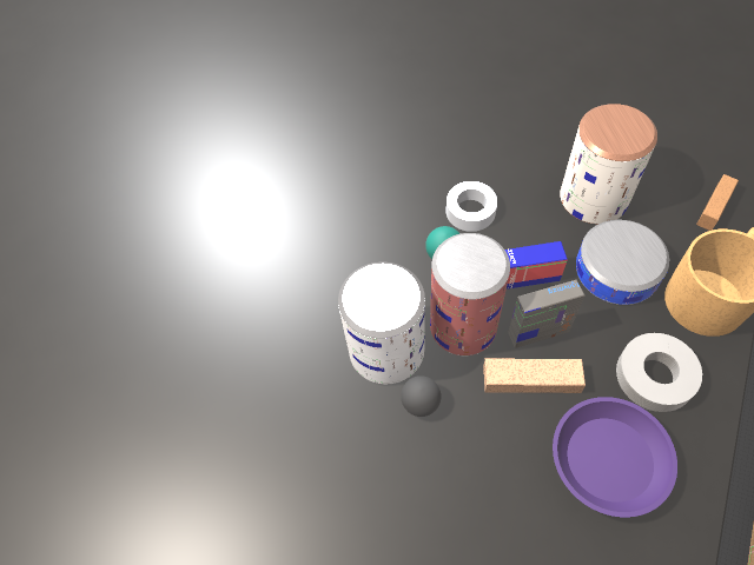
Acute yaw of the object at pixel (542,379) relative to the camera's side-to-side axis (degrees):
2
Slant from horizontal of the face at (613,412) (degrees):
48
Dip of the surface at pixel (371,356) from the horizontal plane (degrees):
90
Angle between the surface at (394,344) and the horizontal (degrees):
90
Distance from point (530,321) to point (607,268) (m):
0.107
